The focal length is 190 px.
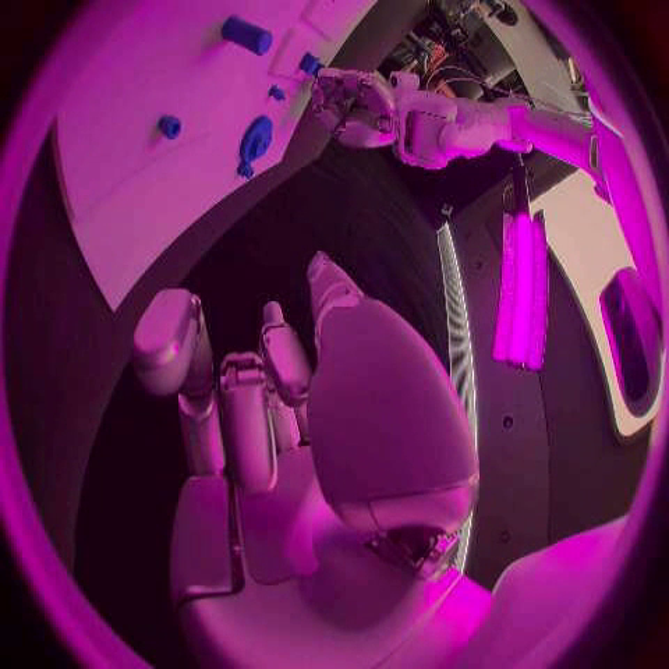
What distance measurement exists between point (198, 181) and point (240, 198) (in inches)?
6.50

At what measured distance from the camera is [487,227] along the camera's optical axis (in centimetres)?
160.4

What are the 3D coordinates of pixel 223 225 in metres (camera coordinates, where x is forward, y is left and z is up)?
(0.320, 0.210, 0.175)

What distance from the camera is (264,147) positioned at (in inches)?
8.53

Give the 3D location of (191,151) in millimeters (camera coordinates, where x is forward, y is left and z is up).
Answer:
(126, 140, 149)

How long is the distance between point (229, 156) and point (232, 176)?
0.039 meters

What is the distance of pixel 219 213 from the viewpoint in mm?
280

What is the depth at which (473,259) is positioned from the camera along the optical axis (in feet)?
5.485

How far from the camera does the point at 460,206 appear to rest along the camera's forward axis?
207.6 cm

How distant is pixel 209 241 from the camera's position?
305 millimetres

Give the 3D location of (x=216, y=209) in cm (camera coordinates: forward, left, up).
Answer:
(26.2, 19.1, 17.0)

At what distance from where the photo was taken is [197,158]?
14.0 centimetres

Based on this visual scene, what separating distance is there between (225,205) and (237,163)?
8.4cm

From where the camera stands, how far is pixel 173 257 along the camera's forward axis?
0.703 feet

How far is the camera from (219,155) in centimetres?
17.1
